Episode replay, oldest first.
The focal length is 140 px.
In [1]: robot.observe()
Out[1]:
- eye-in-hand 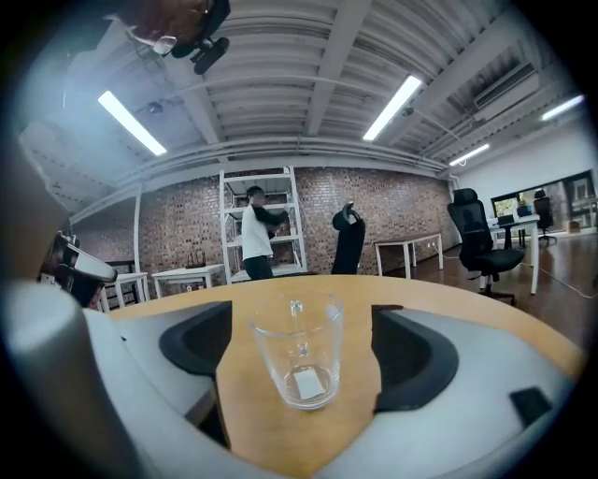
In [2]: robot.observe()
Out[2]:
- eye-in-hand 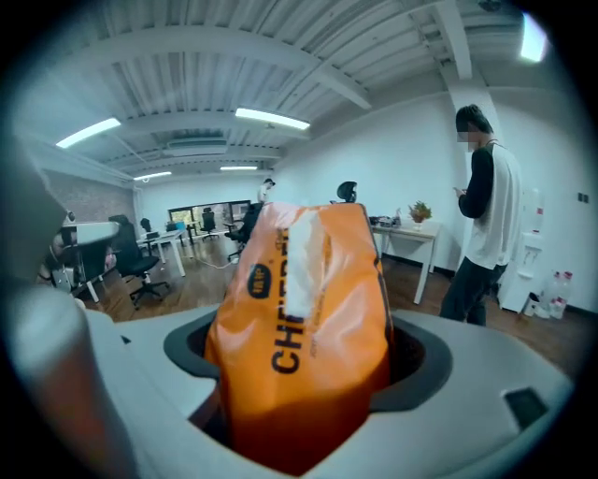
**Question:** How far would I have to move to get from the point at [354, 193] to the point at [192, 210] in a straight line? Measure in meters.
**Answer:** I get 5.58 metres.

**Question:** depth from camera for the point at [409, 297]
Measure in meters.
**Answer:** Looks like 1.23 metres.

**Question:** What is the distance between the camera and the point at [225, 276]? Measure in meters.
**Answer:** Depth: 2.01 metres.

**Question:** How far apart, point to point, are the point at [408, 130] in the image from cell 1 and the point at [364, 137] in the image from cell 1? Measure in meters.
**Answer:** Best guess: 1.14 metres.

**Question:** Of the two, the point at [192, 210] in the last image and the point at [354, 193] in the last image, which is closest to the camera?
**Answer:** The point at [354, 193] in the last image sits closer.

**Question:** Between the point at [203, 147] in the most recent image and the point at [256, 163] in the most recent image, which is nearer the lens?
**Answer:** The point at [203, 147] in the most recent image is closer to the camera.

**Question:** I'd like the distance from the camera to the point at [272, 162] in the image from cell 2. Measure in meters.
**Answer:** Maybe 4.92 metres.

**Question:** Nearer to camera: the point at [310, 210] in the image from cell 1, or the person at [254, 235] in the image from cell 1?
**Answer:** It looks like the person at [254, 235] in the image from cell 1 is nearer.

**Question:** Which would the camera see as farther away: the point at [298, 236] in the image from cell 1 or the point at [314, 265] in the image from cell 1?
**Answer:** My answer is the point at [314, 265] in the image from cell 1.

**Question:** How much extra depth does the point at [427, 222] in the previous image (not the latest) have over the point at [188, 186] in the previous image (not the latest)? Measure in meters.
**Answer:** By about 0.74 metres.

